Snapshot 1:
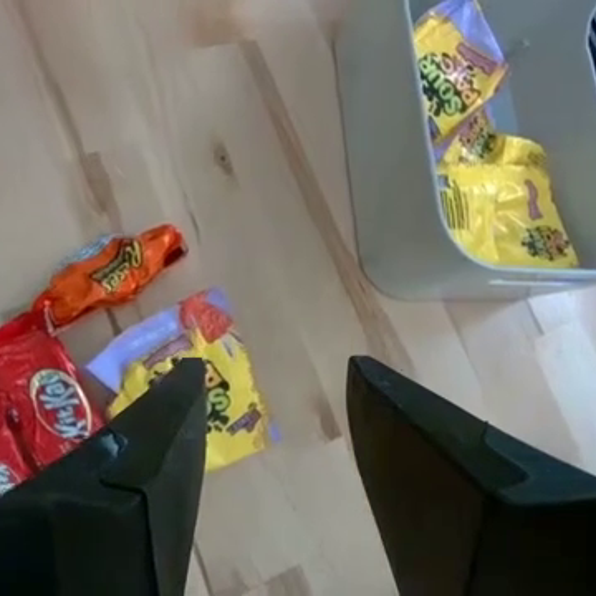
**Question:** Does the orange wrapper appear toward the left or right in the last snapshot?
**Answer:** Left

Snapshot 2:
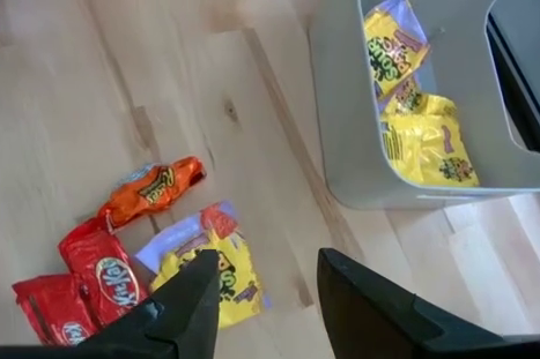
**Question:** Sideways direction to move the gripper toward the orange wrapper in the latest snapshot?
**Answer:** Left

